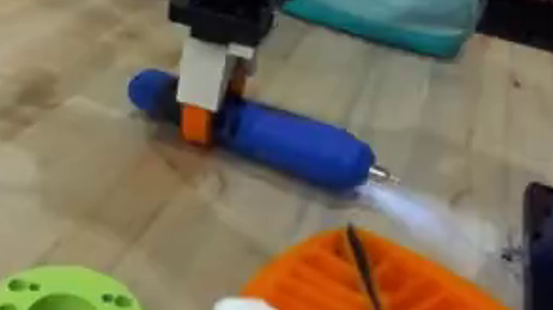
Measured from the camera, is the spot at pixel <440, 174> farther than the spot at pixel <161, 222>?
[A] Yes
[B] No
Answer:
A
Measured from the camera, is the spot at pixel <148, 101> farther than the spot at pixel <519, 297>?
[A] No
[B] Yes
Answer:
B
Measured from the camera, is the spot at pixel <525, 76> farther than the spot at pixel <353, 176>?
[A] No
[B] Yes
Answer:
B
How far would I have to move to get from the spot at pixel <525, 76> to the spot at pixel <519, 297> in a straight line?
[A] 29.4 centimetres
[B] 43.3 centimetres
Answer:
B
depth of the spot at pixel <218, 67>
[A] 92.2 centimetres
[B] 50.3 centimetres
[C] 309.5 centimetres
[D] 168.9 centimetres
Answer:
B
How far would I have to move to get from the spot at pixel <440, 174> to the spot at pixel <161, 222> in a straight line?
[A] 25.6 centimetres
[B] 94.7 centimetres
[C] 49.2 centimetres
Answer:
A
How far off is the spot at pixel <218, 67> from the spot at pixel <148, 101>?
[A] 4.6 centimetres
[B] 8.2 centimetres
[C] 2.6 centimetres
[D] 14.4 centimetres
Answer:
B
